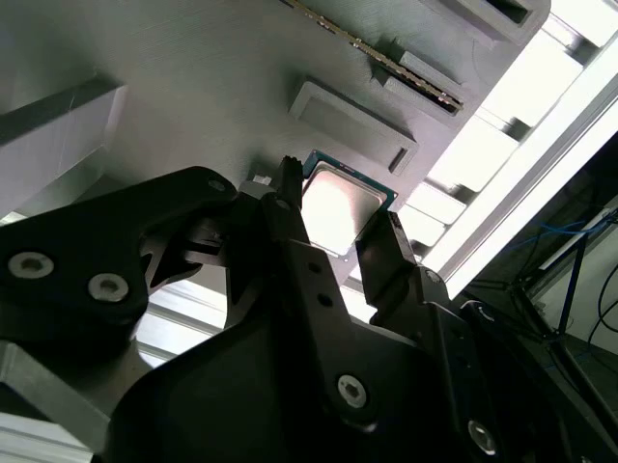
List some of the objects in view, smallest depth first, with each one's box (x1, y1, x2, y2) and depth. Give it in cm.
- gray metal block: [0, 79, 118, 216], 12.3 cm
- gray metal block: [0, 0, 521, 210], 16.6 cm

